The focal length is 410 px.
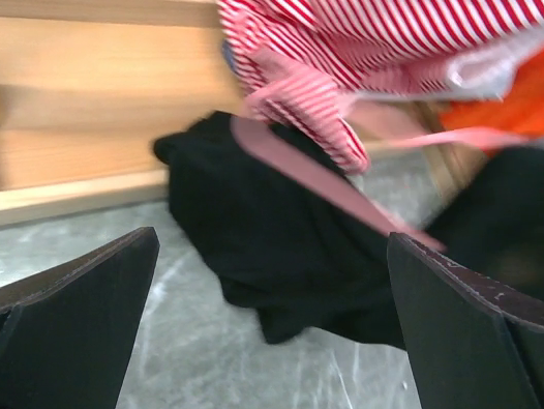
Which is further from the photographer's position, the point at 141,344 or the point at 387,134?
the point at 387,134

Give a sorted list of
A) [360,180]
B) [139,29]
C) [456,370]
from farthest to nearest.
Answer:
[360,180], [139,29], [456,370]

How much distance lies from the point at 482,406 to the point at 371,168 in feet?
1.821

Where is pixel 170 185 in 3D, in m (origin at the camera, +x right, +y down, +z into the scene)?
(-0.101, -0.019, 0.406)

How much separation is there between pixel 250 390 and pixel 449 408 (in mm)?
384

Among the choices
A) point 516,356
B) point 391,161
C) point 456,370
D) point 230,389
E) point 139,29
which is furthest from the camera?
point 391,161

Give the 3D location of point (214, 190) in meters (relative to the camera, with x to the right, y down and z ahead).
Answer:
(-0.059, -0.015, 0.422)

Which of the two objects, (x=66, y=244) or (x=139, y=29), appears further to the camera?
(x=139, y=29)

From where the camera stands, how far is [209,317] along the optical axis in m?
0.441

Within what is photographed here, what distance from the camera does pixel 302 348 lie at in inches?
18.82

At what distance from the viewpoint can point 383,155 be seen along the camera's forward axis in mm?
569

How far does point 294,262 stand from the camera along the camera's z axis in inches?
17.74

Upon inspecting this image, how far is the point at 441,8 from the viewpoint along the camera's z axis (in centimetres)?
33.6

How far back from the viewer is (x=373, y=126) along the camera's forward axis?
63.2 cm

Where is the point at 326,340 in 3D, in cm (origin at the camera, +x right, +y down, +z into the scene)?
(6.6, 16.5, 49.5)

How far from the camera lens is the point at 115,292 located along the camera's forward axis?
0.385 ft

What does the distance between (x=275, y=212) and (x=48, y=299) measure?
1.222 ft

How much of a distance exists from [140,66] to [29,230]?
221 mm

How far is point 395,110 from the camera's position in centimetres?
63.0

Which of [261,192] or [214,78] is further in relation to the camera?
[214,78]

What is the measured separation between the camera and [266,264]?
0.441 metres

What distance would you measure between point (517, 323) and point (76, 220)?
41.6 centimetres

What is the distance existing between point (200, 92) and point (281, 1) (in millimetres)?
156
